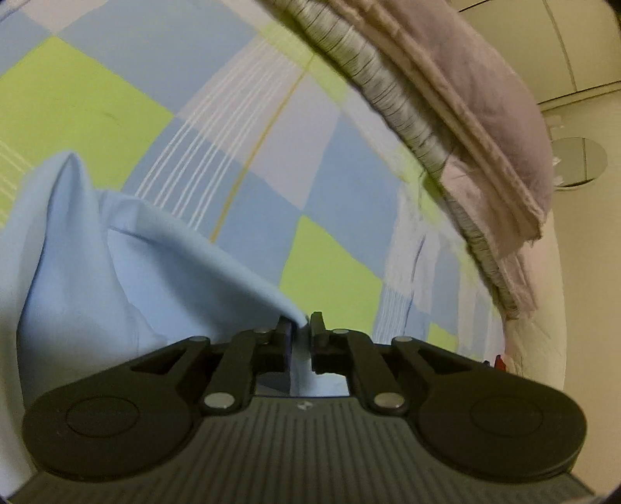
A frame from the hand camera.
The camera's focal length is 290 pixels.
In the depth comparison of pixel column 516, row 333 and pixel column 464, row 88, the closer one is pixel column 464, row 88.
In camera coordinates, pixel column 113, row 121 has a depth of 15.0 centimeters.
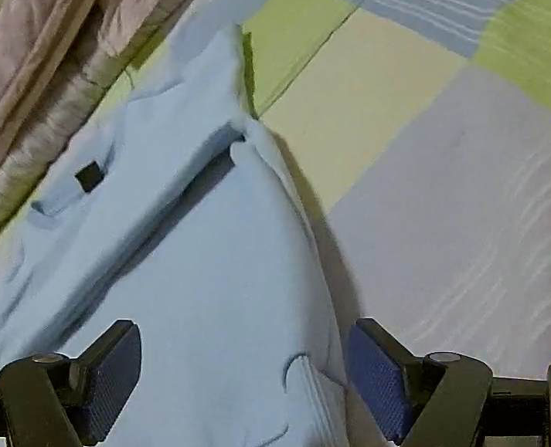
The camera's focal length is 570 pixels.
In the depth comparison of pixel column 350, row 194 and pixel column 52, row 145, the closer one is pixel column 350, row 194.
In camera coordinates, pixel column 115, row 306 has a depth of 42.7 centimeters.
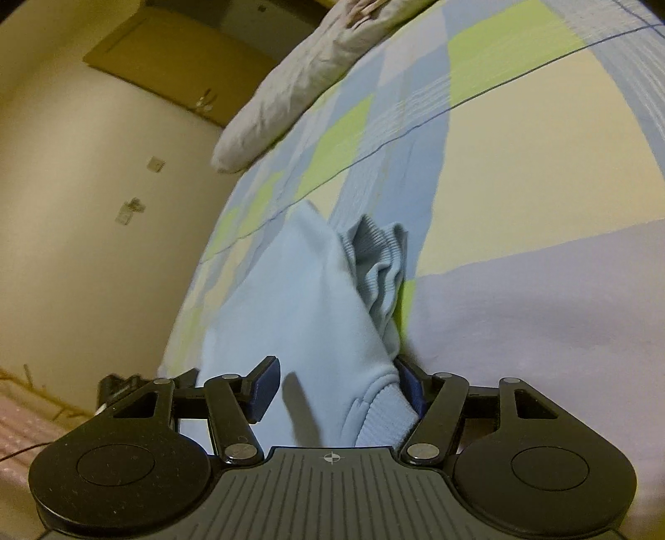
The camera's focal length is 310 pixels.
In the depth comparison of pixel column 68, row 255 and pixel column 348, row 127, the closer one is pixel column 348, row 127.
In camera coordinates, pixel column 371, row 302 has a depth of 17.3 centimeters.
